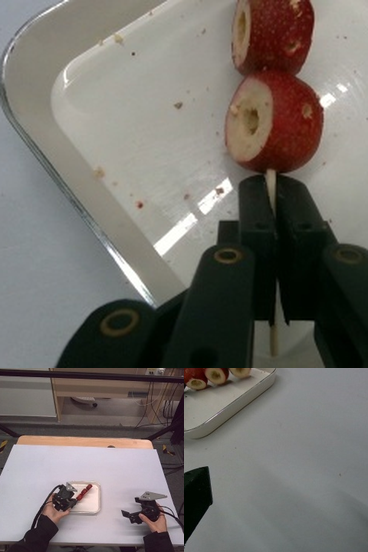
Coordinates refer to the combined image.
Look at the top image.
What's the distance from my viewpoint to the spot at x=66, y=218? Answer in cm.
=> Maybe 12.1 cm.
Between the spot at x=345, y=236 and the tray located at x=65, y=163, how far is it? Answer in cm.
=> They're about 9.7 cm apart.
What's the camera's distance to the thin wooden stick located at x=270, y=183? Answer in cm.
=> It's roughly 9.1 cm from the lens.
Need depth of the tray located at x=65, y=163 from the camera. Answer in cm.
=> The tray located at x=65, y=163 sits about 11.7 cm away.
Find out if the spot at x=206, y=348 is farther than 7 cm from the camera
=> No.
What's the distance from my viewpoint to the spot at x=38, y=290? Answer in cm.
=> Maybe 11.5 cm.
